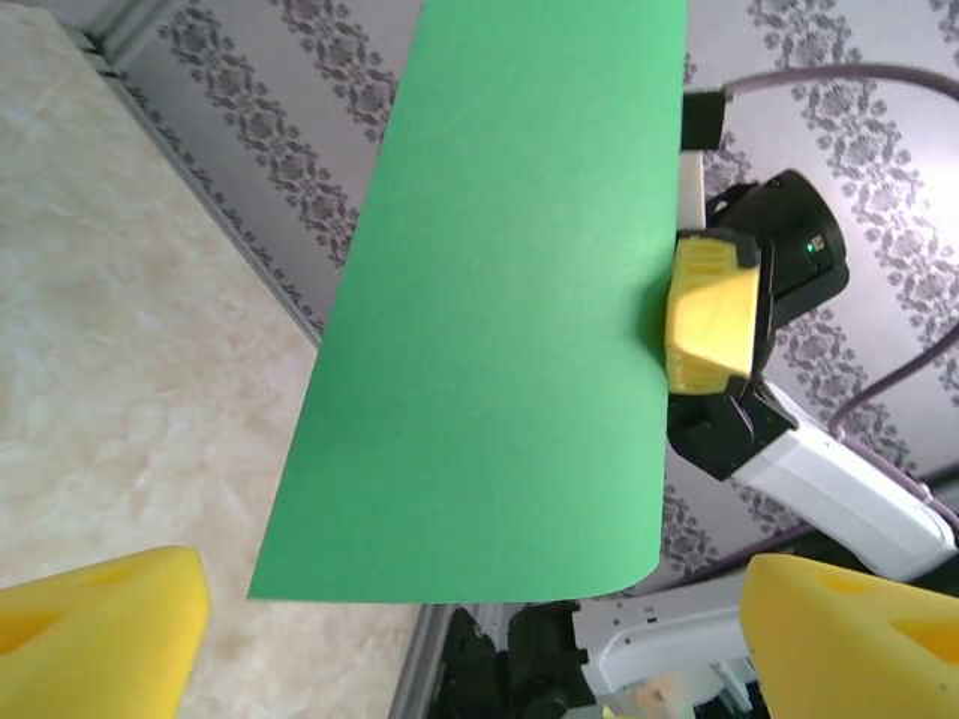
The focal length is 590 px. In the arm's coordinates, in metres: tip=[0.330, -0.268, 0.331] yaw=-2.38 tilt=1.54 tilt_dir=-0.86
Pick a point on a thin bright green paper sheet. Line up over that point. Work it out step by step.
Thin bright green paper sheet: at (477, 460)
Spot straight below the gripper: below the image
Gap right in the image ≈ 0.010 m
Gap up in the image ≈ 0.046 m
Image right, in the arm's axes = (cos(yaw), sin(yaw)) = (cos(-2.38), sin(-2.38)) = (-0.724, -0.690)
Image up, in the arm's axes = (-sin(yaw), cos(yaw)) = (0.690, -0.724)
Move = gap right × image right + gap up × image up = 0.010 × (-0.724, -0.690) + 0.046 × (0.690, -0.724) = (0.024, -0.040) m
New position = tip + move = (0.330, -0.268) + (0.024, -0.040) = (0.354, -0.308) m
Distance to move = √(0.024² + (-0.040)²) = 0.047 m
Already lined up (within 0.02 m)? 0.047 ≥ 0.02, so no
